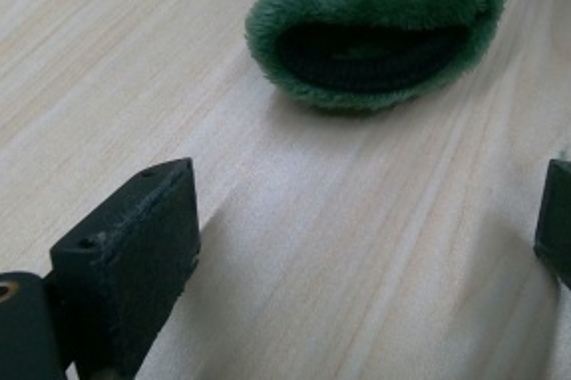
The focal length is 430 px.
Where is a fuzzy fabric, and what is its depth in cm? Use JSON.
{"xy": [373, 20], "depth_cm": 10.2}
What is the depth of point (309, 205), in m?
0.108
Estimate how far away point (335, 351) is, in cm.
9.3
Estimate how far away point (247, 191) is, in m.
0.110
